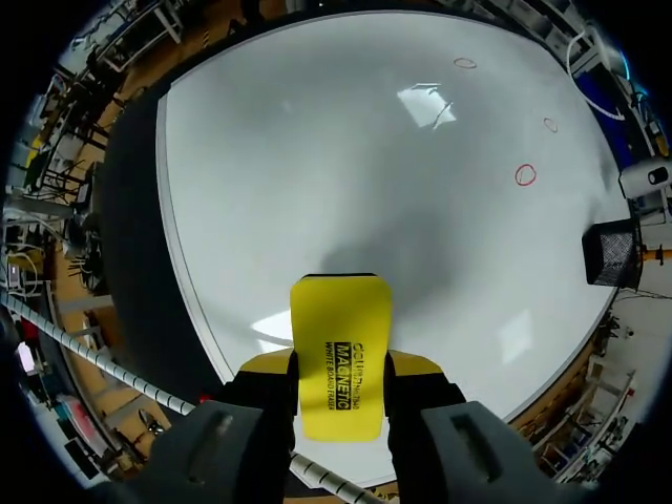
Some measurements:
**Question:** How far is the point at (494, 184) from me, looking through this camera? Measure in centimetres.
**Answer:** 16.2 cm.

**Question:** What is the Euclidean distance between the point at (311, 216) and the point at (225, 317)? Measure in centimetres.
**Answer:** 10.9 cm.

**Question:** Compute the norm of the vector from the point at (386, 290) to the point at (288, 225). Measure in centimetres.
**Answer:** 9.8 cm.

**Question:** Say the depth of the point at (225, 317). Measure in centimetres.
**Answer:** 16.1 cm.

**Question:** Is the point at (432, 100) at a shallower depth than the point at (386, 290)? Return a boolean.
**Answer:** False

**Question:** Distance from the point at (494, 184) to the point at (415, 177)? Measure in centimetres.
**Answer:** 8.2 cm.

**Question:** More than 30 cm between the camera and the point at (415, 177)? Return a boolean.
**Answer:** False

